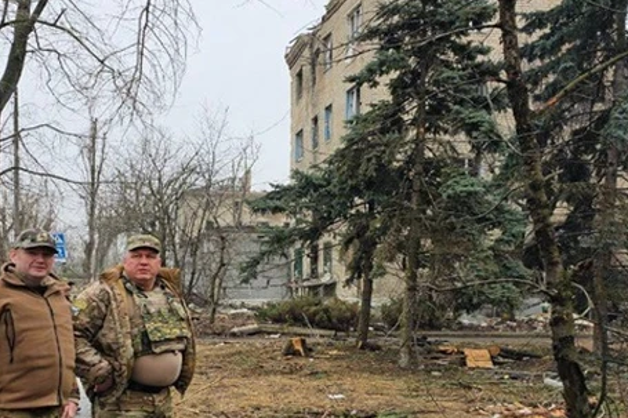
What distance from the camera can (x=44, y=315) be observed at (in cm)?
393

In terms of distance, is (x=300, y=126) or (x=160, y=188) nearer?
(x=160, y=188)

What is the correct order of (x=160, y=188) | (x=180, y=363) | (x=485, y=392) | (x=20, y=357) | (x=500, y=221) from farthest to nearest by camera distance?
(x=160, y=188), (x=500, y=221), (x=485, y=392), (x=180, y=363), (x=20, y=357)

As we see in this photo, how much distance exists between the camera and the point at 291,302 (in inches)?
861

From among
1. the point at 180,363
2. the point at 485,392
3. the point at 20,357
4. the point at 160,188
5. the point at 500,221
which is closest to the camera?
the point at 20,357

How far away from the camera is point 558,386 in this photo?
1163 cm

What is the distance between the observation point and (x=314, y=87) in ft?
113

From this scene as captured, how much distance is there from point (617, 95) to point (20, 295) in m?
14.2

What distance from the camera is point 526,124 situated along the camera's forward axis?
3.65 m

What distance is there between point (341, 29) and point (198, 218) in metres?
10.8

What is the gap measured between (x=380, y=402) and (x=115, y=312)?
6704 mm

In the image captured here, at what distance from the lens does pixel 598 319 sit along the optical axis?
3.87m

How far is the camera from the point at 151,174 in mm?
23537

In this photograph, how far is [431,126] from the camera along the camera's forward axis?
47.7 feet

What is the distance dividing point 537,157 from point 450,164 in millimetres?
10818

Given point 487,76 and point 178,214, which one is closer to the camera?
point 487,76

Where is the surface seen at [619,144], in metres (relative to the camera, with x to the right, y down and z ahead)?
(5.57, -1.15, 15.08)

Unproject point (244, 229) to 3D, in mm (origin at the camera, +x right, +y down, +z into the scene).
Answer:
(-1987, 607, 21832)

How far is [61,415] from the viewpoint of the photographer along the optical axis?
12.9 ft

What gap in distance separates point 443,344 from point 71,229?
86.7ft

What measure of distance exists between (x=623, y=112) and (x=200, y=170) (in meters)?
12.7

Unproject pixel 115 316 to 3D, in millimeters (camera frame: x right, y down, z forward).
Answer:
(-1172, 634, 4412)

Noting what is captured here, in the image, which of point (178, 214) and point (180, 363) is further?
point (178, 214)
